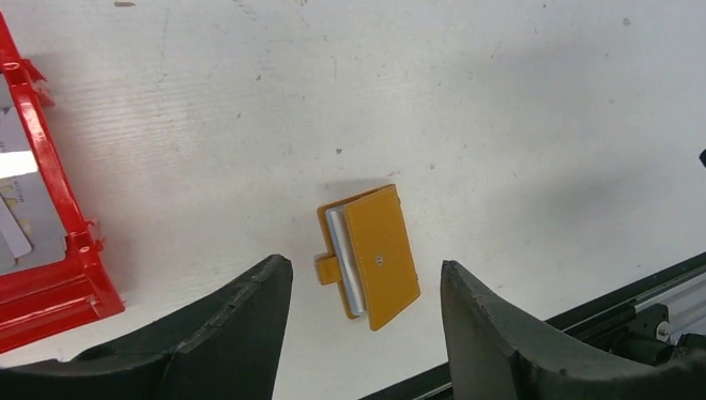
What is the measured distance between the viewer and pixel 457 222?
0.449 m

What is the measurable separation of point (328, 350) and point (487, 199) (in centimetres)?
21.4

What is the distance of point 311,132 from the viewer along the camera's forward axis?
38.8cm

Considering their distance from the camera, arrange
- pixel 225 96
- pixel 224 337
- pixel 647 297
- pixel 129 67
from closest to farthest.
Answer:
pixel 224 337 < pixel 129 67 < pixel 225 96 < pixel 647 297

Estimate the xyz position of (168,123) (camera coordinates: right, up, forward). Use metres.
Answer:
(-0.133, 0.055, 0.345)

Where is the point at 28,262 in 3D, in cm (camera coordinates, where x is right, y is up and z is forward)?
(-20.6, -4.0, 30.2)

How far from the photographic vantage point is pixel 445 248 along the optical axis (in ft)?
1.460

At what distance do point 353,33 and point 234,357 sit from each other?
13.72 inches

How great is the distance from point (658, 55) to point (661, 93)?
48 mm

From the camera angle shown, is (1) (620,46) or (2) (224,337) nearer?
(2) (224,337)

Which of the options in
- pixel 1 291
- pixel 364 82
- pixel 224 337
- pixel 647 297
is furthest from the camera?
pixel 647 297

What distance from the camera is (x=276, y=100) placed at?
0.375 m

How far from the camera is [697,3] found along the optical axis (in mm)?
586

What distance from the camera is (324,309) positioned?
39.8 cm

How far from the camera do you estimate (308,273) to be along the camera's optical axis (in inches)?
15.42

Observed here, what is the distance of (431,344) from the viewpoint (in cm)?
44.3

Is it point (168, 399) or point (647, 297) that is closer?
point (168, 399)

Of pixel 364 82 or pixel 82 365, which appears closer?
pixel 82 365

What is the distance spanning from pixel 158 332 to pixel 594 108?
1.797ft

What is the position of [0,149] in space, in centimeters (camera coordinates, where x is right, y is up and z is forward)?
(-21.6, 3.1, 29.5)

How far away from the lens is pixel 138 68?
0.336 meters

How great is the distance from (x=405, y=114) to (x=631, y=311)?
0.393m

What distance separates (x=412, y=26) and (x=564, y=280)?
324mm
